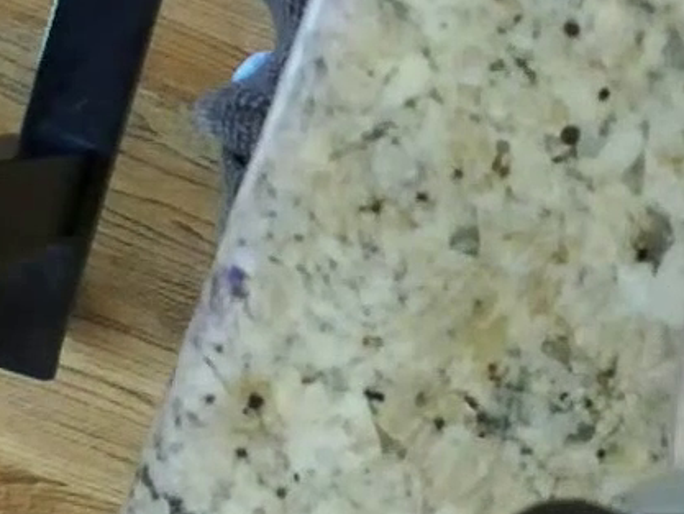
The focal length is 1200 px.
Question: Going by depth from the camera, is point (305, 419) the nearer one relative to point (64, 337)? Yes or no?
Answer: Yes

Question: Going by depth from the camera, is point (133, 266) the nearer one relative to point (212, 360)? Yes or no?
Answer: No

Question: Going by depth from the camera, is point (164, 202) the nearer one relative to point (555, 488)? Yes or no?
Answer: No

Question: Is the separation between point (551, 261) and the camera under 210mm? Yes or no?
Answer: No

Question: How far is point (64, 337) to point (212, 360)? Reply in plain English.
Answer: From point (64, 337) to point (212, 360) it is 1018mm.

